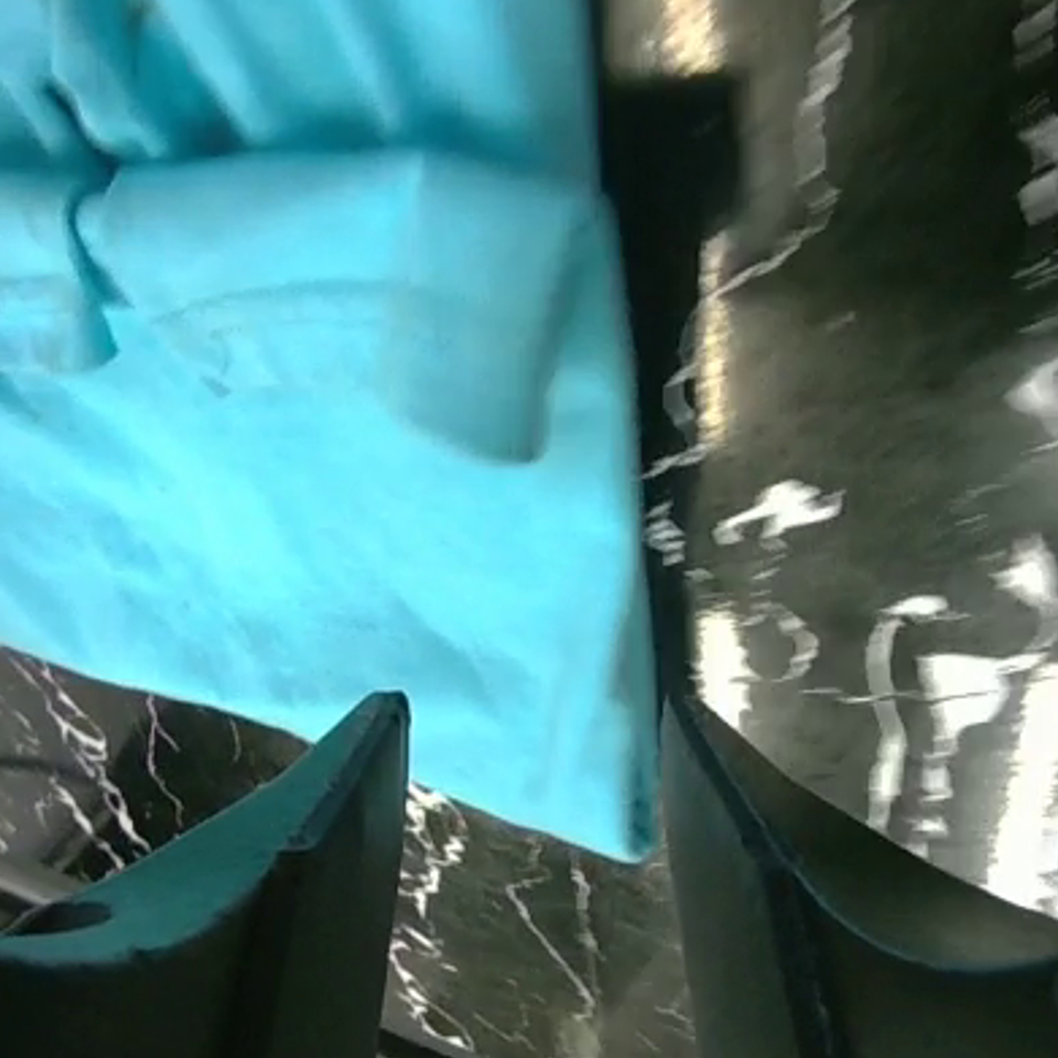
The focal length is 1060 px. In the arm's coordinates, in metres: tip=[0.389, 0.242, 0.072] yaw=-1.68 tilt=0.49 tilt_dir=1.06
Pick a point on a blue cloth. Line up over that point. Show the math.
Blue cloth: pixel (188, 244)
Spot straight below the gripper: (691, 484)
Offset right in the picture ≈ -0.083 m
Offset up in the picture ≈ 0.042 m
Picture right, in the arm's axes = (cos(yaw), sin(yaw)) = (cos(-1.68), sin(-1.68)) = (-0.109, -0.994)
Picture up, in the arm's axes = (-sin(yaw), cos(yaw)) = (0.994, -0.109)
Move = offset right * picture right + offset up * picture up = -0.083 * (-0.109, -0.994) + 0.042 * (0.994, -0.109) = (0.051, 0.078) m
Target = tip + move = (0.389, 0.242) + (0.051, 0.078) = (0.440, 0.320) m
Distance to move = sqrt(0.051^2 + 0.078^2) = 0.093 m
Lined up already (within 0.02 m)? 0.093 >= 0.02, so no
